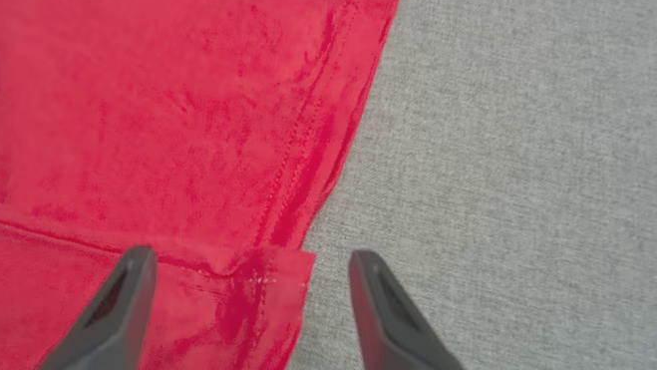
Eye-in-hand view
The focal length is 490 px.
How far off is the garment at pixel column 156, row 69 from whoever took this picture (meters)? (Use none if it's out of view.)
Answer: 0.174
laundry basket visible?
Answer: Nope
